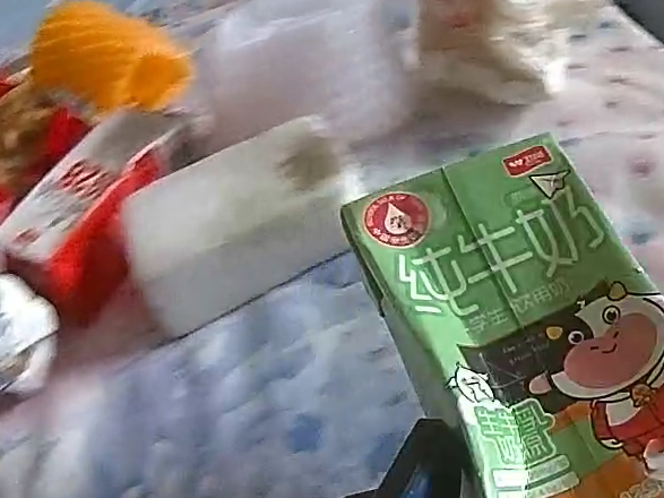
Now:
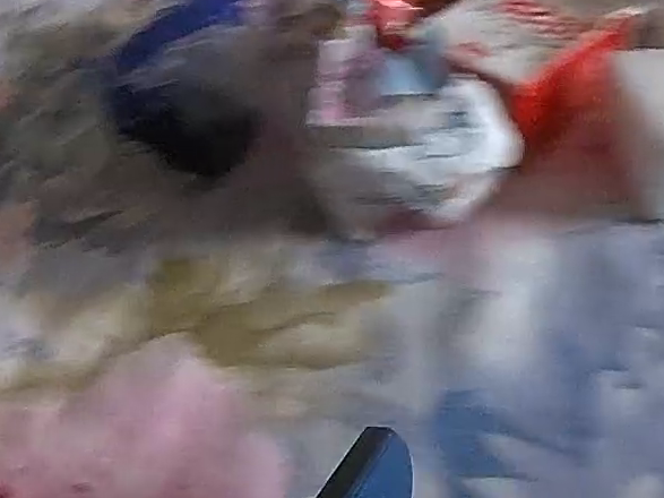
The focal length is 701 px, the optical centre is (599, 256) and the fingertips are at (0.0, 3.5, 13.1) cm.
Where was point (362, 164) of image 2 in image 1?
out of view
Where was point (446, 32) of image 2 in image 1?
[12, 227]
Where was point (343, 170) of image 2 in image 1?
out of view
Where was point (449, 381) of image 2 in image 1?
out of view
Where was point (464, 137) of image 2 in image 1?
out of view
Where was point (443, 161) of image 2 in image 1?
out of view
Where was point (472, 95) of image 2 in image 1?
[4, 287]
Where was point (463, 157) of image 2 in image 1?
[6, 342]
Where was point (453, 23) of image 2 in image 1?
[20, 216]
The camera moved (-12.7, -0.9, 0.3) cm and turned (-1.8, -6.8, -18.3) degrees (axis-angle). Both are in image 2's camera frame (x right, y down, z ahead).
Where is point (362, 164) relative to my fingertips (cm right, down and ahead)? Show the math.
In image 1: out of view, so can't triangulate
Depth ≈ 15.9 cm
Right of the camera ≈ -5.6 cm
Down from the camera ≈ -2.2 cm
From the fingertips = (right, down, depth) - fingertips = (-5.6, -2.2, 15.9) - (0.0, 3.5, 13.1) = (-5.6, -5.7, 2.8) cm
Between the fingers? no
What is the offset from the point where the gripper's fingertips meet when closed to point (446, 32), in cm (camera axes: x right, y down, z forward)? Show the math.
In image 1: (12, 227)
Lens distortion: too large to triangulate
Depth ≈ 20.6 cm
Right of the camera ≈ -4.7 cm
Down from the camera ≈ -6.9 cm
From the fingertips = (right, down, depth) - fingertips = (-4.7, -6.9, 20.6) - (0.0, 3.5, 13.1) = (-4.7, -10.4, 7.5) cm
Between the fingers? no
